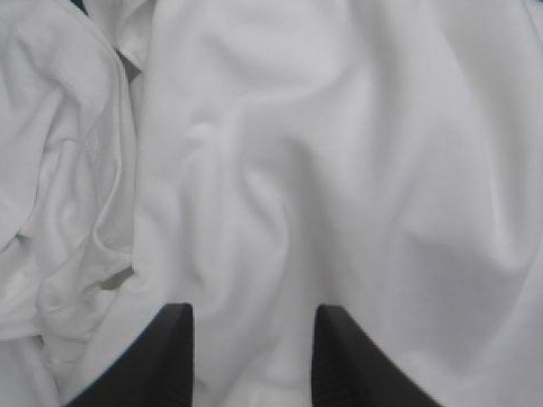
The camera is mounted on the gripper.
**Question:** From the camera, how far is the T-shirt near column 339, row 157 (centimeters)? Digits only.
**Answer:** 20.0

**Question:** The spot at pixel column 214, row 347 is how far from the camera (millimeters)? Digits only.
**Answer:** 202

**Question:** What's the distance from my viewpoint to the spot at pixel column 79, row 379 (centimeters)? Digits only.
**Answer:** 22.6

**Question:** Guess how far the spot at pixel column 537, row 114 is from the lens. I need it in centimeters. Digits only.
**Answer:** 20.5

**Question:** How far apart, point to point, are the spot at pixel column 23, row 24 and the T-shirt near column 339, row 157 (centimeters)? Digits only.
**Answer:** 14.5

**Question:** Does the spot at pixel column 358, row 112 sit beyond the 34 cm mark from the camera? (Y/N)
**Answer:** N

